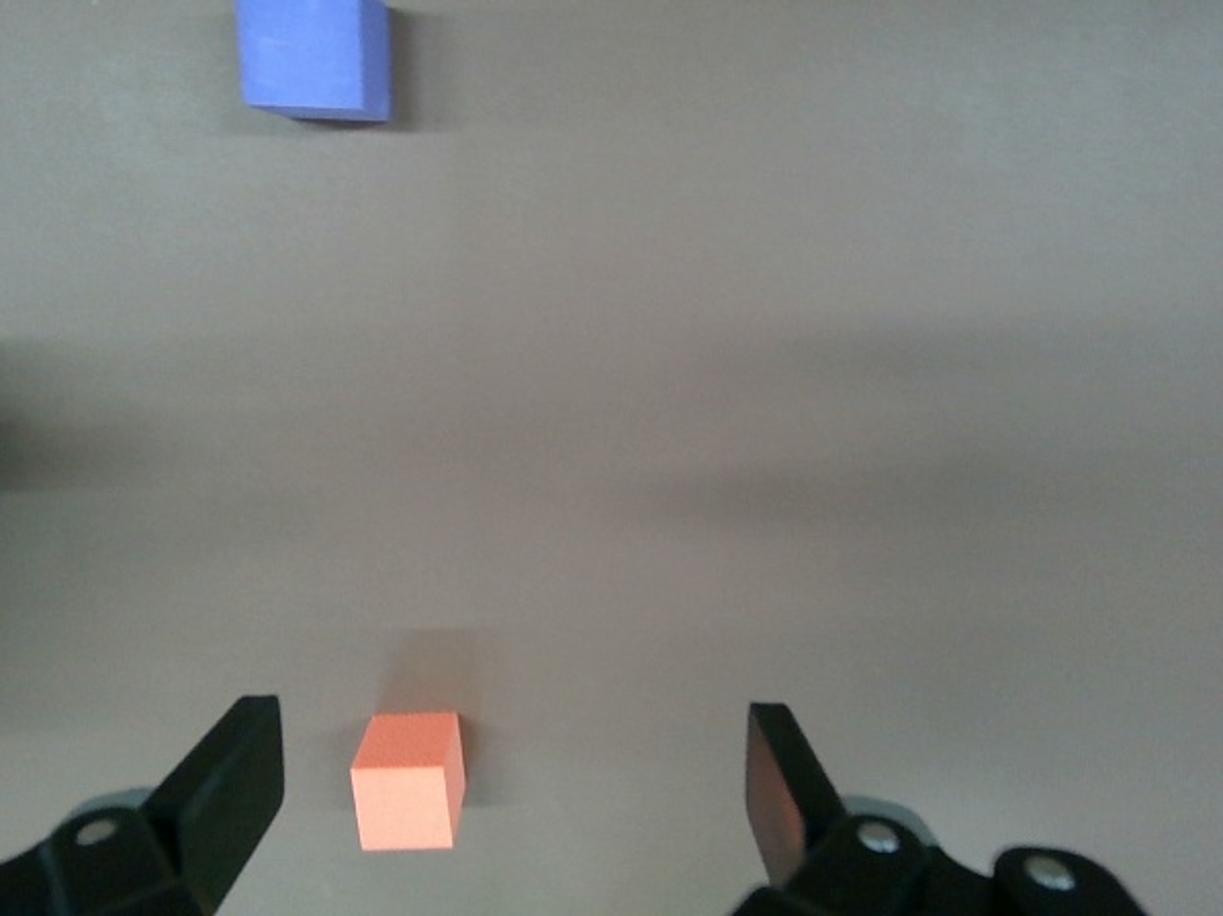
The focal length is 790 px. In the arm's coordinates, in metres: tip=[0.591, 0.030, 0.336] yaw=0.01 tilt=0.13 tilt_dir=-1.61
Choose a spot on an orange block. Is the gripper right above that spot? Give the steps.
Orange block: pixel (408, 771)
Where the gripper would land: (554, 389)
Error right in the picture ≈ -0.096 m
Error up in the picture ≈ -0.238 m
Picture right, in the arm's axes = (cos(yaw), sin(yaw)) = (cos(0.01), sin(0.01)) = (1.000, 0.010)
Picture up, in the arm's axes = (-sin(yaw), cos(yaw)) = (-0.010, 1.000)
Move = error right * picture right + error up * picture up = -0.096 * (1.000, 0.010) + (-0.238) * (-0.010, 1.000) = (-0.094, -0.239) m
Target = tip + move = (0.591, 0.030) + (-0.094, -0.239) = (0.497, -0.209) m
Length of the move = sqrt((-0.094)^2 + (-0.239)^2) = 0.257 m
Lined up (within 0.02 m)? 0.257 >= 0.02, so no
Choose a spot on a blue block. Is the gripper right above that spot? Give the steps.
Blue block: pixel (311, 31)
Where the gripper would land: (554, 389)
Error right in the picture ≈ -0.112 m
Error up in the picture ≈ 0.191 m
Picture right, in the arm's axes = (cos(yaw), sin(yaw)) = (cos(0.01), sin(0.01)) = (1.000, 0.010)
Picture up, in the arm's axes = (-sin(yaw), cos(yaw)) = (-0.010, 1.000)
Move = error right * picture right + error up * picture up = -0.112 * (1.000, 0.010) + 0.191 * (-0.010, 1.000) = (-0.114, 0.190) m
Target = tip + move = (0.591, 0.030) + (-0.114, 0.190) = (0.477, 0.220) m
Length of the move = sqrt((-0.114)^2 + 0.190^2) = 0.222 m
Lined up (within 0.02 m)? 0.222 >= 0.02, so no
